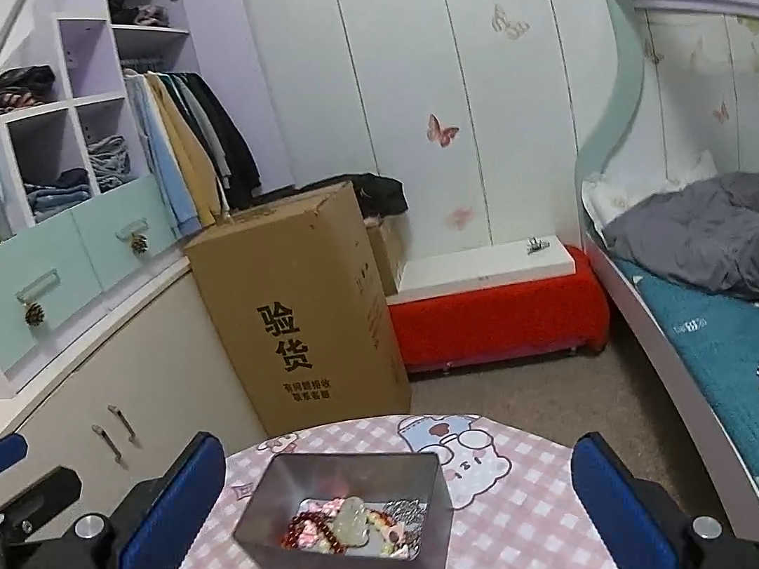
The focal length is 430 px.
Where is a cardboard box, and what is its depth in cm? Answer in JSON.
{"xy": [384, 233], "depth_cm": 149.5}
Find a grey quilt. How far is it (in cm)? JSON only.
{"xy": [750, 233], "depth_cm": 83.8}
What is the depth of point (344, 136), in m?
1.59
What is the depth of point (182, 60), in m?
1.38
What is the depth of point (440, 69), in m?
1.43
